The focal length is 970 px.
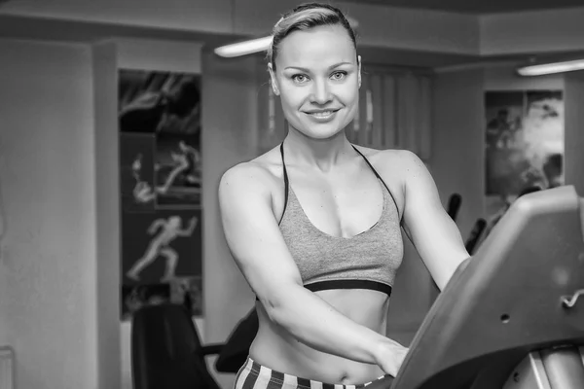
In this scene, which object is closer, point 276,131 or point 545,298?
point 545,298

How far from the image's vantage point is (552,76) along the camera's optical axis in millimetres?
9188

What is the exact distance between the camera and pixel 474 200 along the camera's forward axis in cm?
945

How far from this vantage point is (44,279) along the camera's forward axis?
727 centimetres

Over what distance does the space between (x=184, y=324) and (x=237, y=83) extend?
11.6 feet

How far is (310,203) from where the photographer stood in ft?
5.19

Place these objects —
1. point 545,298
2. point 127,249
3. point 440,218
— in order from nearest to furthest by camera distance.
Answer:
point 545,298 → point 440,218 → point 127,249

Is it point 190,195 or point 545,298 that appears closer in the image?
point 545,298

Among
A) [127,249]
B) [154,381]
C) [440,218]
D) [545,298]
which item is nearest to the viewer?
[545,298]

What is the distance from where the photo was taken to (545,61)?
28.0ft

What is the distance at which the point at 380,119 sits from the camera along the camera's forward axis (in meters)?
8.87

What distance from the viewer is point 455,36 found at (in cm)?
842

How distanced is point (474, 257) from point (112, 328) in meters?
6.51

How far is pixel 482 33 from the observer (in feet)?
28.3

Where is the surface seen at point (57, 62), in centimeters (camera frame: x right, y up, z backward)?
(-178, 100, -734)

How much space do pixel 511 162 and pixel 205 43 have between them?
3456mm

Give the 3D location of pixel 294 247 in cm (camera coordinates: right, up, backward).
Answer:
(0, -8, -151)

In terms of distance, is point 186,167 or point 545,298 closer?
point 545,298

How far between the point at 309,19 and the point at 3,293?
20.0 feet

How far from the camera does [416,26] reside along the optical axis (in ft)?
26.8

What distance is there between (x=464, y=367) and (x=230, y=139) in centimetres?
721

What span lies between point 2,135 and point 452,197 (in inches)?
151

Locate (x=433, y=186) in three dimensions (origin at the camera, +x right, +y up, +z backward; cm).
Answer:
(24, 1, -164)
